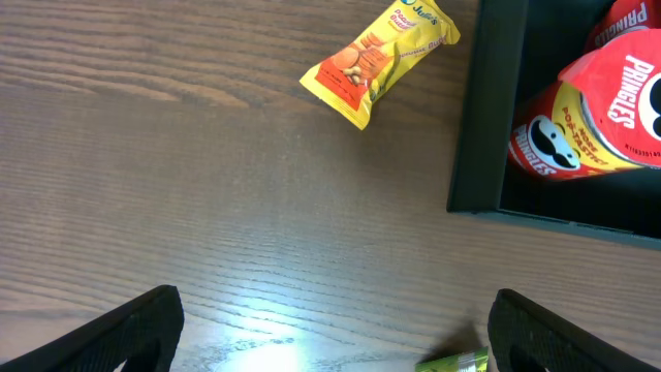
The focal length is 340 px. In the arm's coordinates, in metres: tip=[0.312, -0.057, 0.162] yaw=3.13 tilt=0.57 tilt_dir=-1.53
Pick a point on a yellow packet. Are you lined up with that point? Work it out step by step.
Yellow packet: pixel (349, 81)
Going straight down, the gripper lands at: (337, 252)
Gap right in the image ≈ 0.008 m
Gap up in the image ≈ 0.129 m
Image right, in the arm's axes = (cos(yaw), sin(yaw)) = (cos(3.13), sin(3.13)) = (-1.000, 0.012)
Image up, in the arm's axes = (-sin(yaw), cos(yaw)) = (-0.012, -1.000)
Move = gap right × image right + gap up × image up = 0.008 × (-1.000, 0.012) + 0.129 × (-0.012, -1.000) = (-0.010, -0.129) m
New position = tip + move = (0.312, -0.057) + (-0.010, -0.129) = (0.302, -0.186) m
Length of the move = √((-0.010)² + (-0.129)²) = 0.129 m
Lined up (within 0.02 m)? 0.129 ≥ 0.02, so no
